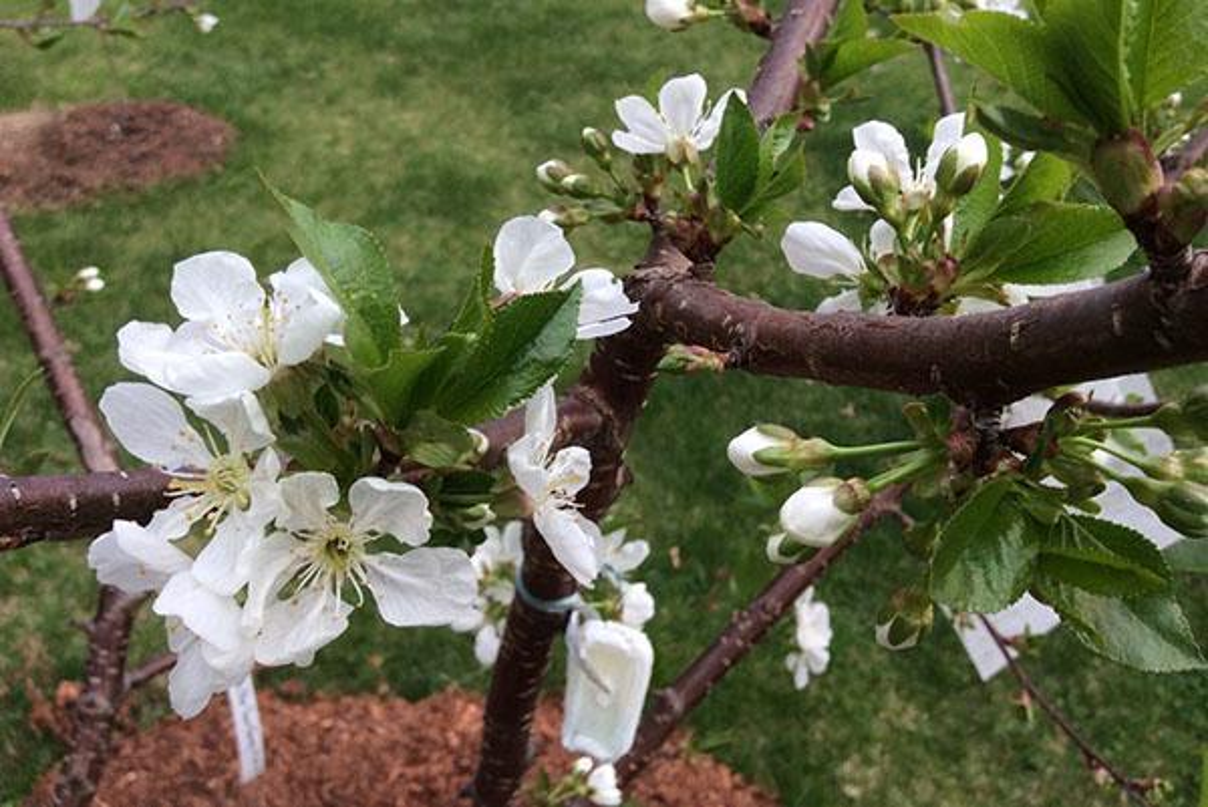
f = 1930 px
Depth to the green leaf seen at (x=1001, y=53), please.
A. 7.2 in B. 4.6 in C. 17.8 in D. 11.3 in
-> D.
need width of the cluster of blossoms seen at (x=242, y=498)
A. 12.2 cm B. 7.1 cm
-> B.
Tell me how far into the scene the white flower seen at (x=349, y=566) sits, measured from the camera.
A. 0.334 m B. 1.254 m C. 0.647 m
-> A.
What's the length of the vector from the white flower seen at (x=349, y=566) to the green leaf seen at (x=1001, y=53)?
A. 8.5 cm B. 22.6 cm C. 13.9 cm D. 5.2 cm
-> C.
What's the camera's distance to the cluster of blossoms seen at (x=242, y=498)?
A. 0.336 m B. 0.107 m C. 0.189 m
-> A.
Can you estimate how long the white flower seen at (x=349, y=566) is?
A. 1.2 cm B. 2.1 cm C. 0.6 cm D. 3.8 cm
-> D.
